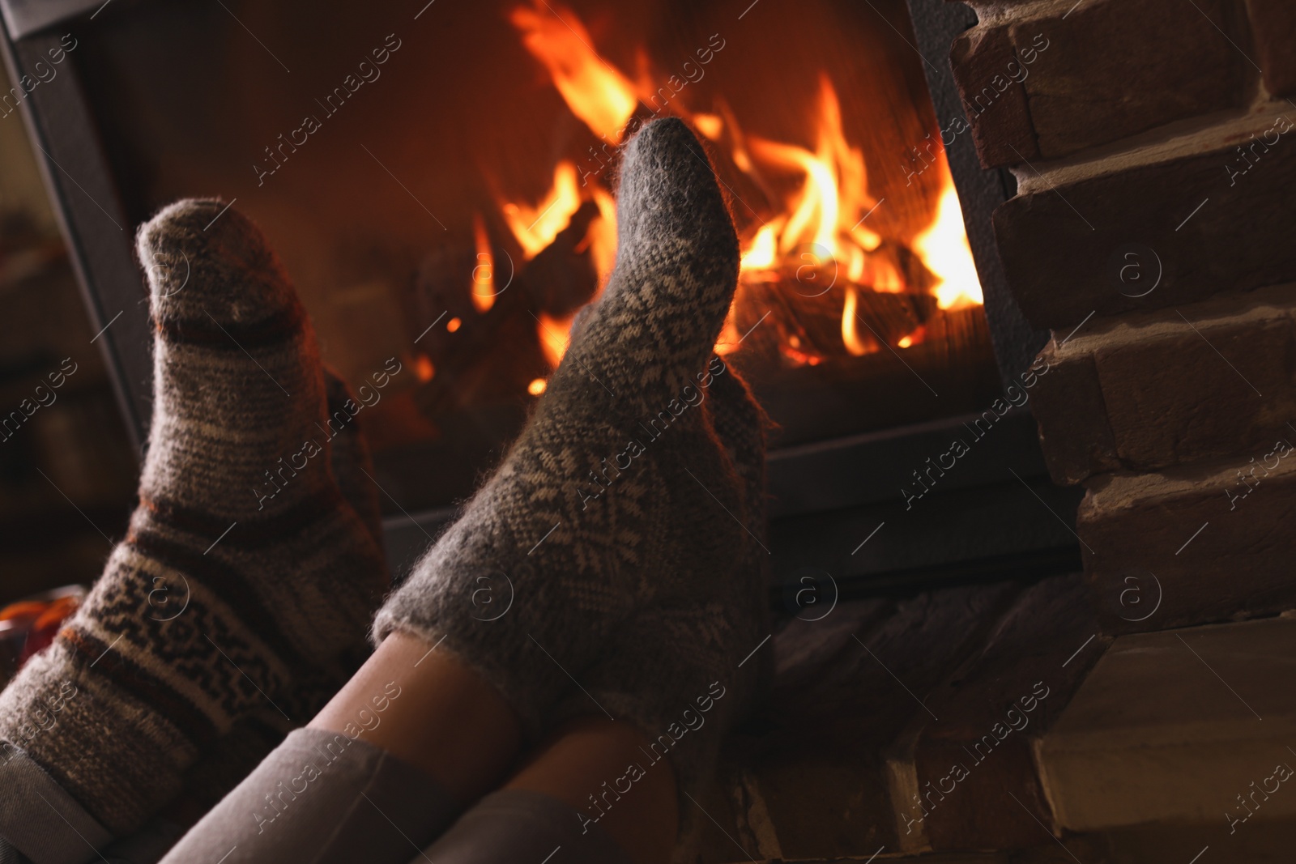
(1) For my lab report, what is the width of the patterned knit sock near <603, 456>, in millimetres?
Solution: approx. 98mm
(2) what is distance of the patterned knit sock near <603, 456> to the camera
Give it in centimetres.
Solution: approx. 58.9cm
